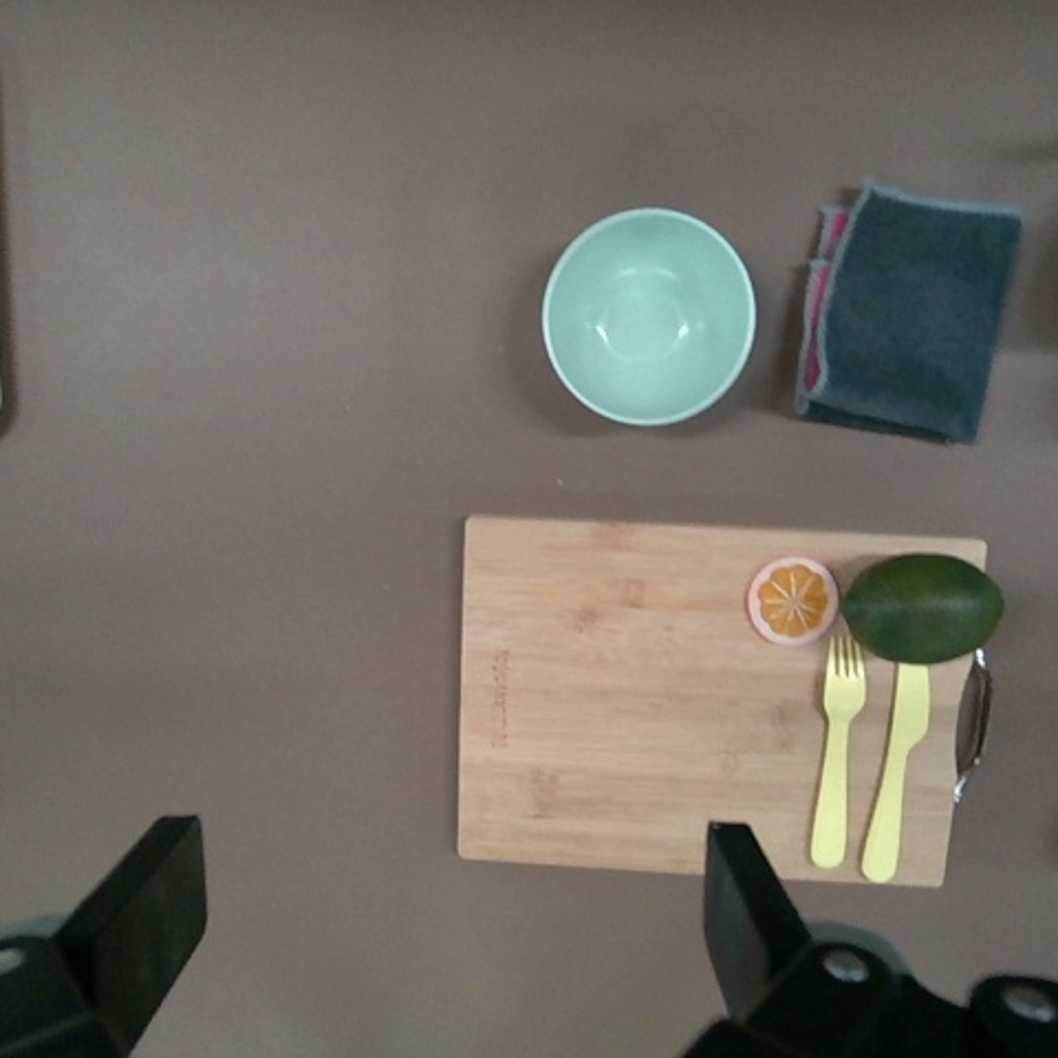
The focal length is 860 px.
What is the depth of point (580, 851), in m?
0.584
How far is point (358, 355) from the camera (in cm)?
55.6
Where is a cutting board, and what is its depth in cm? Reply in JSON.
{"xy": [629, 710], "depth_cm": 56.6}
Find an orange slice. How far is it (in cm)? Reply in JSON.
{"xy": [790, 600], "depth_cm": 54.3}
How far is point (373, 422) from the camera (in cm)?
56.2
